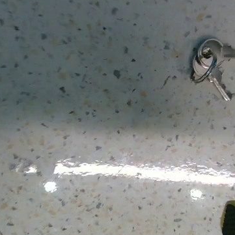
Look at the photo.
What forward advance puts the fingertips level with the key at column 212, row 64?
5.7 centimetres
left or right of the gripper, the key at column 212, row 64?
right
